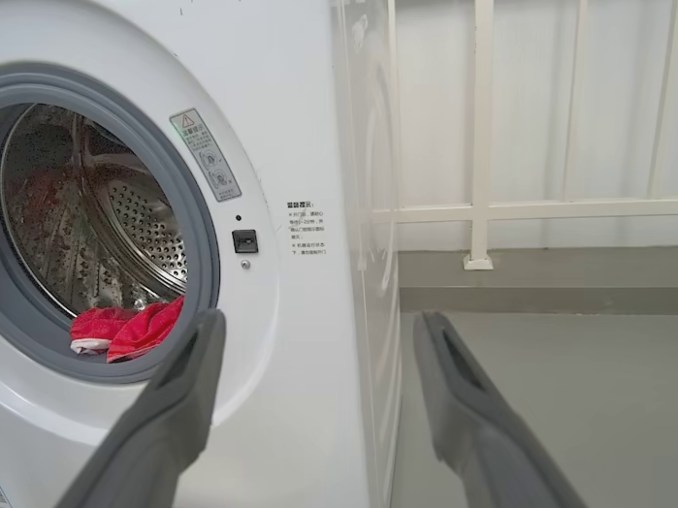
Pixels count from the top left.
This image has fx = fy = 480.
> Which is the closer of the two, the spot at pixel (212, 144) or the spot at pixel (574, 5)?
spot at pixel (212, 144)
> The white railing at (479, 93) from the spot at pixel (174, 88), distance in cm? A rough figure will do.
82
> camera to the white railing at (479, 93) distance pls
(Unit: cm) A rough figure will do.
103
